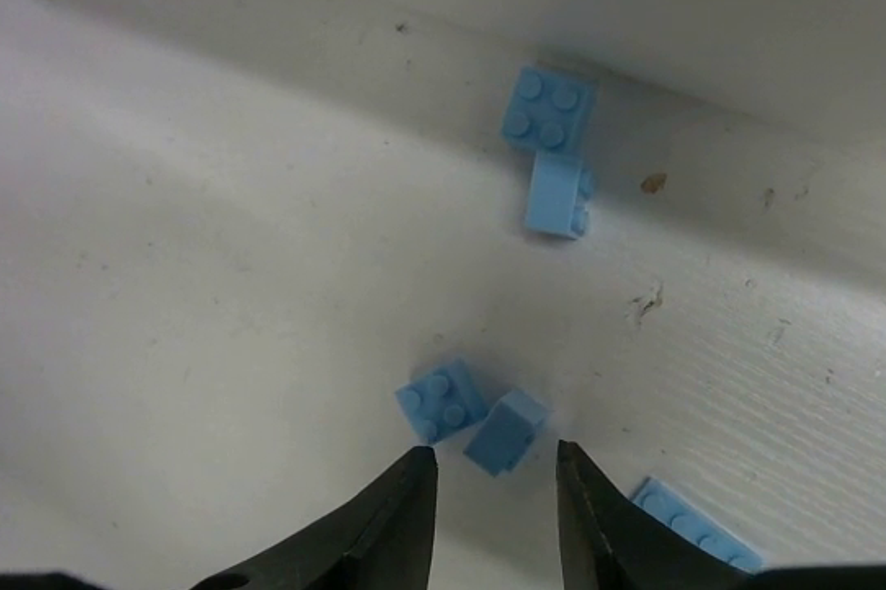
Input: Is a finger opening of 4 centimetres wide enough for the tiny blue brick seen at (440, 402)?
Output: Yes
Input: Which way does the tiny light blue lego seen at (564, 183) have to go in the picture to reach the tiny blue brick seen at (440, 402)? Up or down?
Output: down
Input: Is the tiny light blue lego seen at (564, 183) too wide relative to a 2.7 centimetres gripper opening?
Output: No
